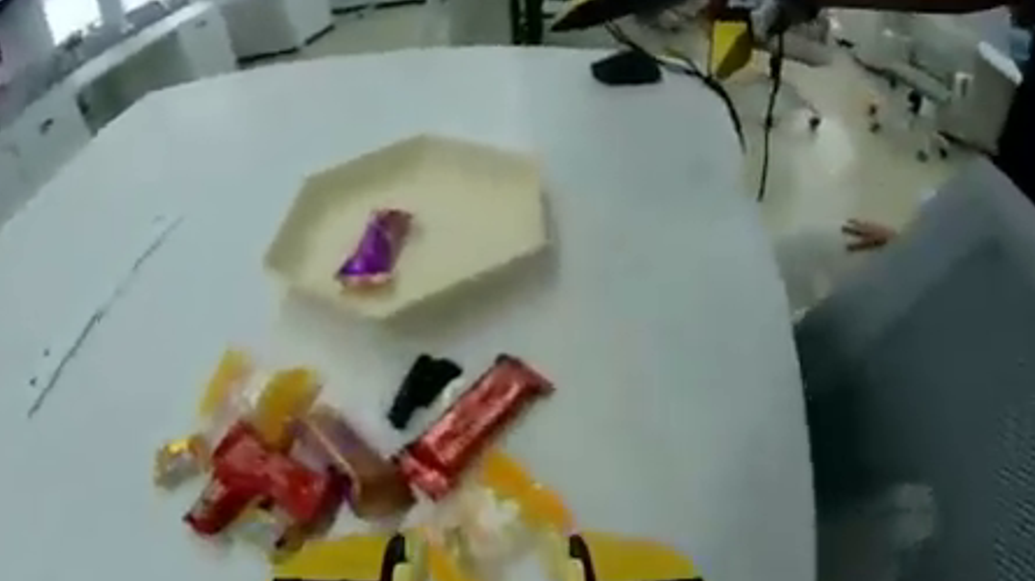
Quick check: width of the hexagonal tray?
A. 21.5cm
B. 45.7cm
A
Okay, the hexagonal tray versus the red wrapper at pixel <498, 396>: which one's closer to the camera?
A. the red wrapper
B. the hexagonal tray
A
